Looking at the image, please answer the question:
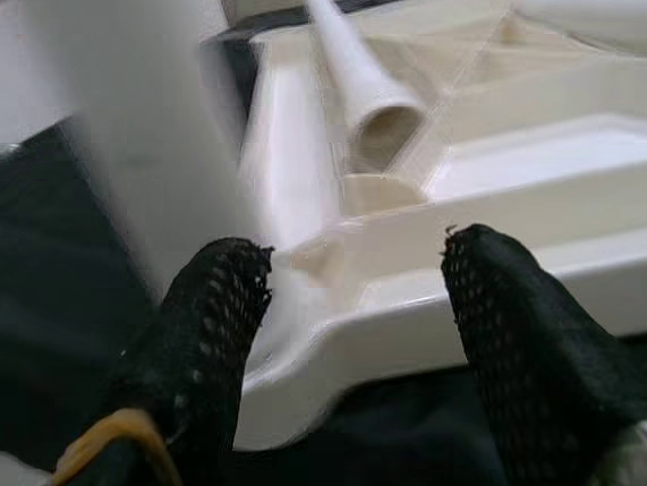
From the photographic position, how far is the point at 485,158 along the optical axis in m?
0.21

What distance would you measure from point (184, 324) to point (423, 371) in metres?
0.09

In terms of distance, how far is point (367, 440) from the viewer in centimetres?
12.4

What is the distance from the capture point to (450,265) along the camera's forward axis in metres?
0.10

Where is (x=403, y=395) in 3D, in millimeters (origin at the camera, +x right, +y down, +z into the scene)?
(22, 42, 129)

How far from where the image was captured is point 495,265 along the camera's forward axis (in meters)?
0.08

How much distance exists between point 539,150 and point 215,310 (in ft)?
0.62

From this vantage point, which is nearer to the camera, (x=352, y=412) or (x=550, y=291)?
(x=550, y=291)

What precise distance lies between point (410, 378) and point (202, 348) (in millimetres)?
84

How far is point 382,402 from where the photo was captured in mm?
129

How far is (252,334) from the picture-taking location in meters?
0.09

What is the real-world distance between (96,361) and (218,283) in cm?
13.3

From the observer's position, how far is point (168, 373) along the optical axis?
59 millimetres

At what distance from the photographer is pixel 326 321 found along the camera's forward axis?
5.10 inches

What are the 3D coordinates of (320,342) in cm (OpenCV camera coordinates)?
(-0.1, 2.8, 12.8)

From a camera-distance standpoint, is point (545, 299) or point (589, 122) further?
point (589, 122)

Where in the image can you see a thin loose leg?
[349, 59]

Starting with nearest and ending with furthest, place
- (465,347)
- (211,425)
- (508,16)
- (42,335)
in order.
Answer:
(211,425)
(465,347)
(42,335)
(508,16)
